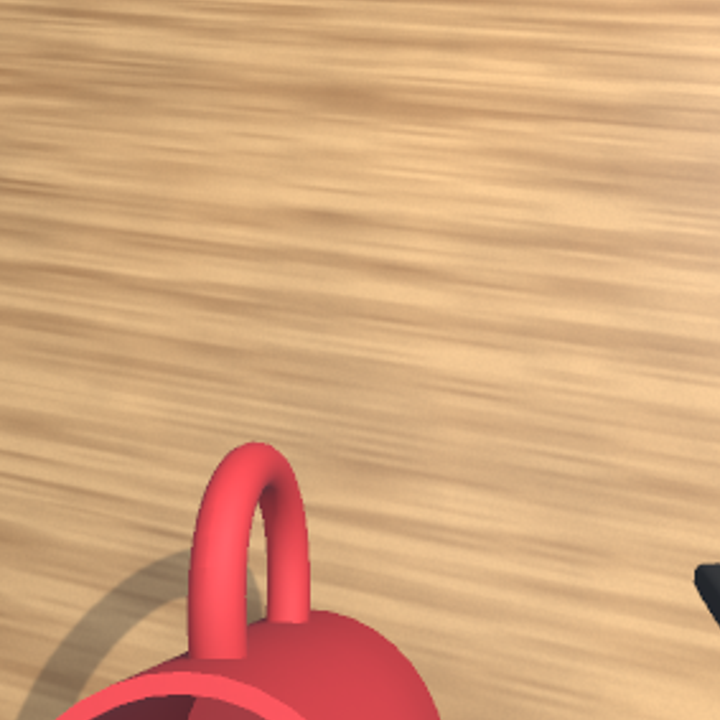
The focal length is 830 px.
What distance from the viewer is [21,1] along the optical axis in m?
0.269

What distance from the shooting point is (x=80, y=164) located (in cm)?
25.4

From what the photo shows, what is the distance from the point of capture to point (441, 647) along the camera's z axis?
215 mm

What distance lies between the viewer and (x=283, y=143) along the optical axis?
244 mm

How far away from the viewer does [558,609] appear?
212 mm

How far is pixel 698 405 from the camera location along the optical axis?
0.705 ft
